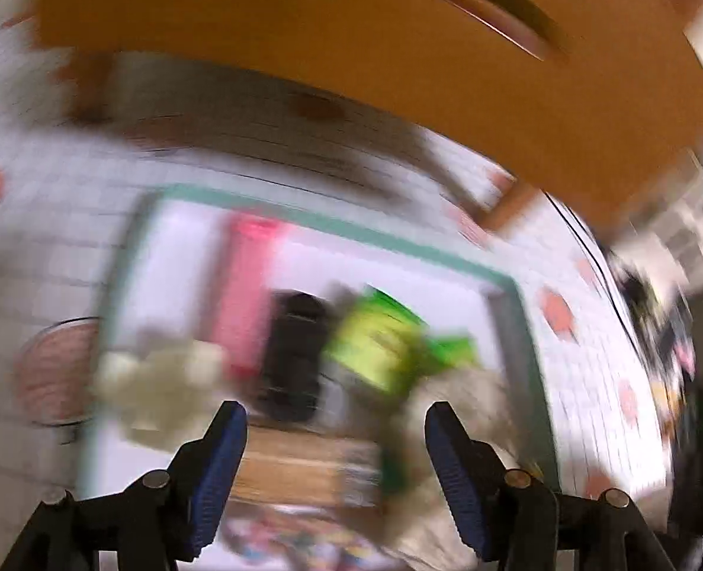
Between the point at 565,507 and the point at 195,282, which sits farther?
the point at 195,282

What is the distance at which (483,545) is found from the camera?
0.06 m

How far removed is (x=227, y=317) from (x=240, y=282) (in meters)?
0.02

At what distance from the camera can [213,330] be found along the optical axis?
182mm

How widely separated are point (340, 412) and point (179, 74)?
1.263 ft

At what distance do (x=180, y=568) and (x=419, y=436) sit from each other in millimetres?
139

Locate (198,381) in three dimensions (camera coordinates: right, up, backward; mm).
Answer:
(-68, -42, -147)

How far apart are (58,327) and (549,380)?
0.40 m

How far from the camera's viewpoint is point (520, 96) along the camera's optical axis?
5.85 inches

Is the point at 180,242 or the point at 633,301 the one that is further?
the point at 633,301

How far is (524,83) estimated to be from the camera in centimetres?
14.2

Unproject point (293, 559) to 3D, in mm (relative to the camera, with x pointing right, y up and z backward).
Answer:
(-28, -140, -146)

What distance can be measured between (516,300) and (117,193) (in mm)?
335

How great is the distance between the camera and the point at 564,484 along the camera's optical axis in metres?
0.25

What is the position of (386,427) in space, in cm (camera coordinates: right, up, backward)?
(1.9, -7.5, -18.2)

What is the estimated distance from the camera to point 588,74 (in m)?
0.13

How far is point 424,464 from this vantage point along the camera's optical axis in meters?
0.16

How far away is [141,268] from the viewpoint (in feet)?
0.64

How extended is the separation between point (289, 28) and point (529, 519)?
0.586ft

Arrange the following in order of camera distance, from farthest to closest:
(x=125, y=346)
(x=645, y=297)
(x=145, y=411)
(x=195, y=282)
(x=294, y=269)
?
(x=645, y=297), (x=294, y=269), (x=195, y=282), (x=125, y=346), (x=145, y=411)

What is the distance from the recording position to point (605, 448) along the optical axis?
0.30 meters

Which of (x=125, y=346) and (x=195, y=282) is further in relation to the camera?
(x=195, y=282)

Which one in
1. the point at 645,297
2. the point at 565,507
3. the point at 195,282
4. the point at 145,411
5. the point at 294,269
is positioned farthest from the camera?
the point at 645,297
